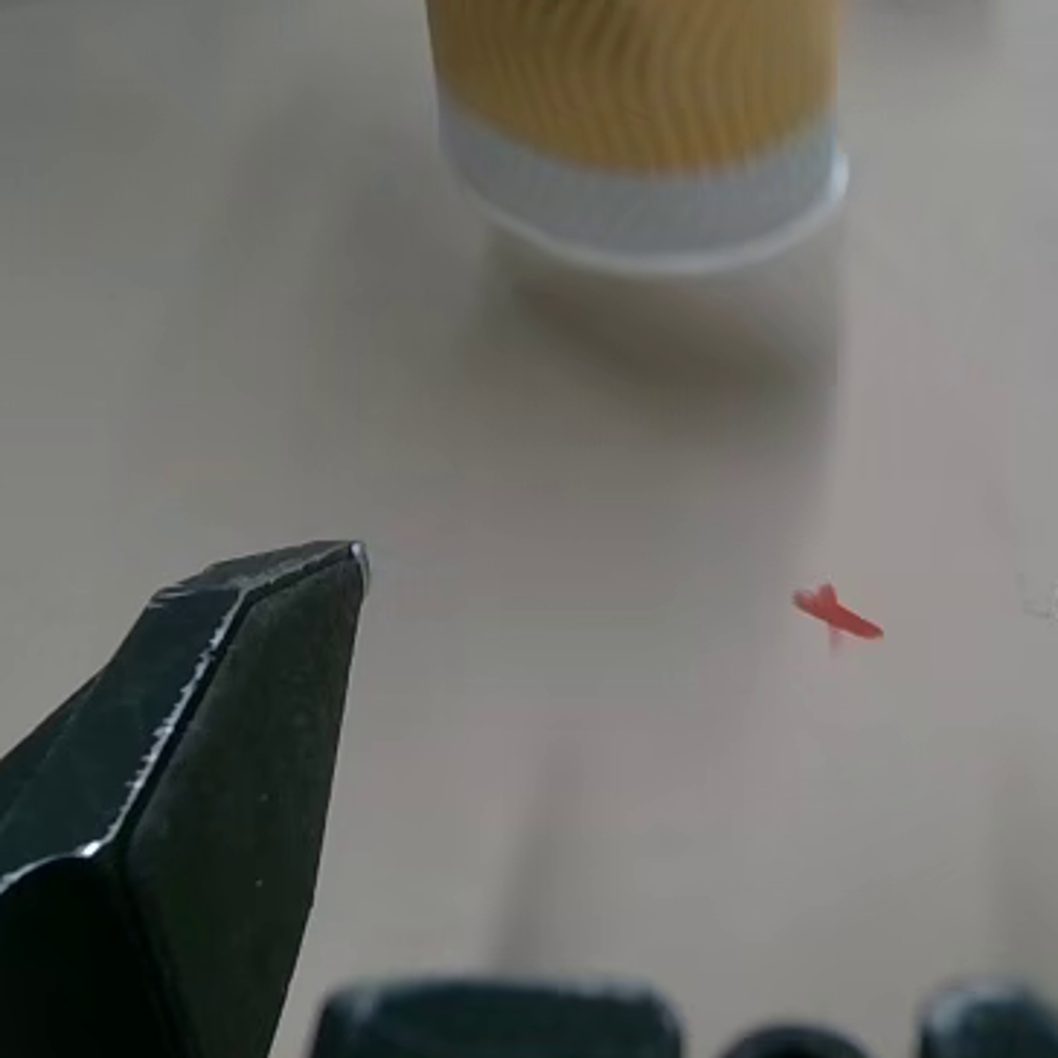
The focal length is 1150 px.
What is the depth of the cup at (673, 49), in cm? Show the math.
Physical size ≈ 6.8 cm
Endpoints: (433, 62), (836, 41)
Apparent size = sqrt((836 - 433)^2 + (62 - 41)^2) = 404 px
Depth = focal length * physical size / apparent size = 1150 * 6.8 / 404 = 19.4 cm
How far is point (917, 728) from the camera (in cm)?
17.9
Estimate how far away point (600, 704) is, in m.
0.180
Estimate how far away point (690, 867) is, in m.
0.166
